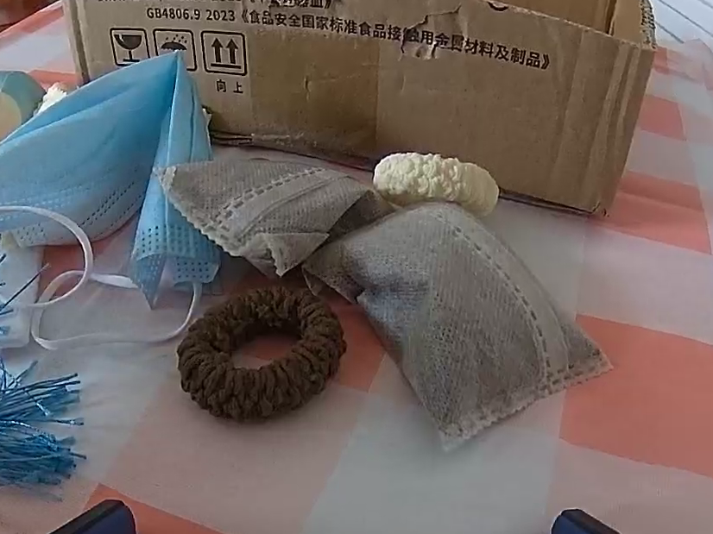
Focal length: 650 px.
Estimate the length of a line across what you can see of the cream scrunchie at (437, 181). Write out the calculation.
Physical span ≈ 4.6 cm
Edge pixels: (372, 175), (499, 190)
Span in pixels = √((499 - 372)² + (190 - 175)²) = 128 px
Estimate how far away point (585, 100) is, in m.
0.205
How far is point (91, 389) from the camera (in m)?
0.180
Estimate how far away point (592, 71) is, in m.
0.196
